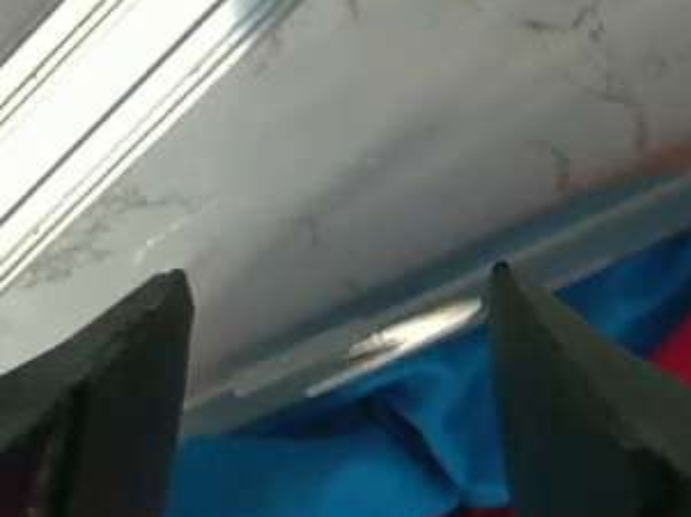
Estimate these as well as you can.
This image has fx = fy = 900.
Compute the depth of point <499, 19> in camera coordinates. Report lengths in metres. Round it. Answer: Around 0.27 metres.
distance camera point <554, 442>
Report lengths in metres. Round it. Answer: Around 0.10 metres.
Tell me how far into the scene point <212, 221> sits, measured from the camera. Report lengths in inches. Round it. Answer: Around 11 inches.
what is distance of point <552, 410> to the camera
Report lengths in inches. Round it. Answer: Around 4 inches.
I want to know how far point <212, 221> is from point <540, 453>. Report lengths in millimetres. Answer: Around 193 millimetres.
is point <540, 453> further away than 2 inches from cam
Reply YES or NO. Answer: YES.
